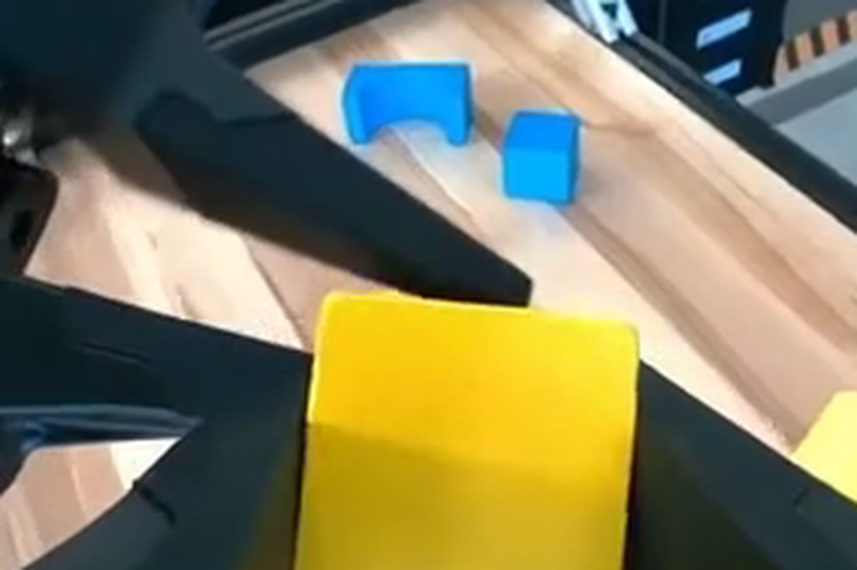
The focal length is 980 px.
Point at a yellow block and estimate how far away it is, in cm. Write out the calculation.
Location: (475, 399)
Endpoints: (307, 453), (626, 483)
Size in the image = √((626 − 307)² + (483 − 453)²) = 320 px
Physical size ≈ 2.9 cm
Distance = focal length × physical size ÷ size in the image = 980 × 2.9 ÷ 320 = 8.9 cm
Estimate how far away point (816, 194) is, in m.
0.43
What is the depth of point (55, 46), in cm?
12.2
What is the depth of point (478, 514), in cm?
8.1
